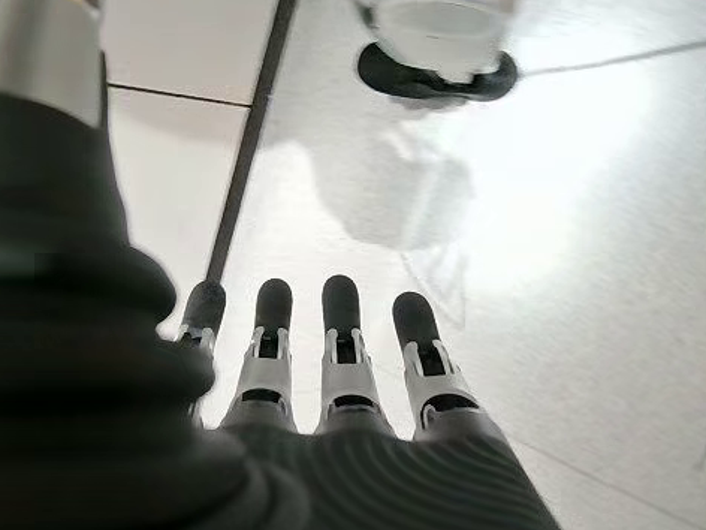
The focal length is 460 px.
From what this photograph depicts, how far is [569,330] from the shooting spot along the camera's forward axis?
0.63 m

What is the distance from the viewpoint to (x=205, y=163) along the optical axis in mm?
538

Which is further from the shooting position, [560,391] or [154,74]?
[560,391]

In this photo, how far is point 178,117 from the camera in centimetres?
45.6

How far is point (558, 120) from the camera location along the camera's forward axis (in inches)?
22.48

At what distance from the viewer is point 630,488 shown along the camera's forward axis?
2.195 feet

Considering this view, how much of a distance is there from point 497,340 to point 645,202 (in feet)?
0.76

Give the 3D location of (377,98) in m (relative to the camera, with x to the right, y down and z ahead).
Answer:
(0.033, -0.221, 0.606)

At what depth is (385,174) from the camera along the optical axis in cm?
62.9

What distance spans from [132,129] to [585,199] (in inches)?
20.04

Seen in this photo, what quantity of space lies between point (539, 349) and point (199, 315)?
596 millimetres

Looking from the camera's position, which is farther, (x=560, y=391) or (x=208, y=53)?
(x=560, y=391)

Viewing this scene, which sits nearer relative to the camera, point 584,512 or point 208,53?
point 208,53

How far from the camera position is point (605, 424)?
0.66 meters

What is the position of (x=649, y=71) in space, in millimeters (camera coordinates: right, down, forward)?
(317, -214, 543)

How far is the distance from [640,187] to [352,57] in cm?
36.8

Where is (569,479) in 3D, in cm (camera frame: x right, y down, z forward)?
(26.2, 26.1, 68.2)

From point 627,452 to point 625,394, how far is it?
73 millimetres

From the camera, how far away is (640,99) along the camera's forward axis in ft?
1.81

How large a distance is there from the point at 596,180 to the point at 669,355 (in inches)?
8.51

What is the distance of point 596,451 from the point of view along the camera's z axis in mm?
666
